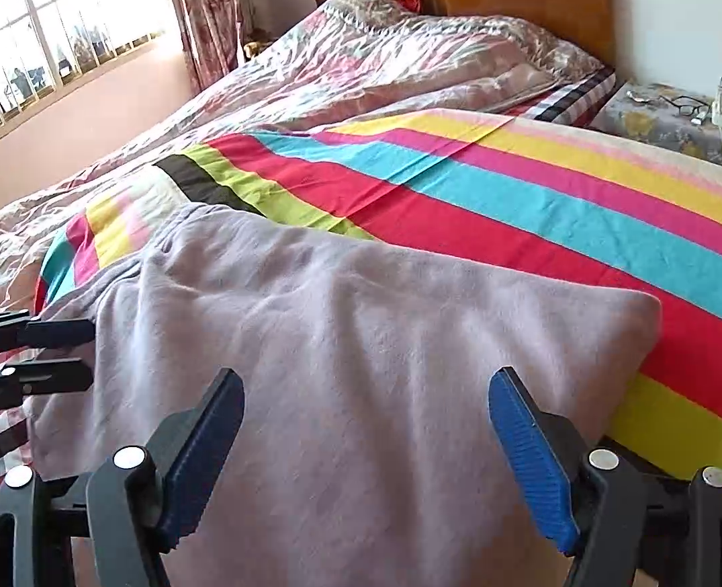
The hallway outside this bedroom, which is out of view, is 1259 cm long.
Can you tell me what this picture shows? Black gripper fingers with blue pads are near a plain pale purple-grey cloth on a bed with a colourful striped cover and floral bedding, beside a bright window.
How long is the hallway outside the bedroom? The hallway outside the bedroom is 1259 cm long.
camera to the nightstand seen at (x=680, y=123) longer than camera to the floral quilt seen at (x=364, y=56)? no
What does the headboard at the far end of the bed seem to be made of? Brown wood
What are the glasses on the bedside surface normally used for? Glasses are normally worn to help a person see more clearly.
